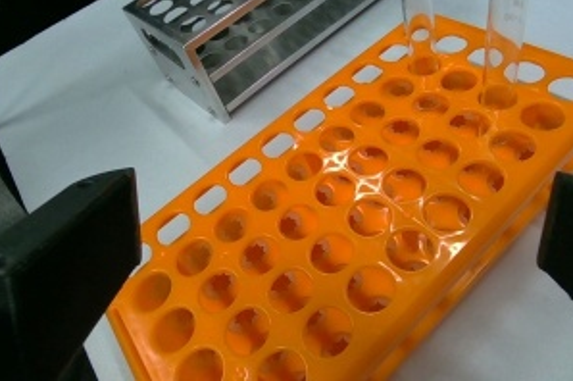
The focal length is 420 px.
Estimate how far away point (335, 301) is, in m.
0.159
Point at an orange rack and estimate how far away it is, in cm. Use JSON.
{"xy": [322, 247], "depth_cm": 17.8}
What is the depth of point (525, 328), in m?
0.180
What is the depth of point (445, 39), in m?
0.246
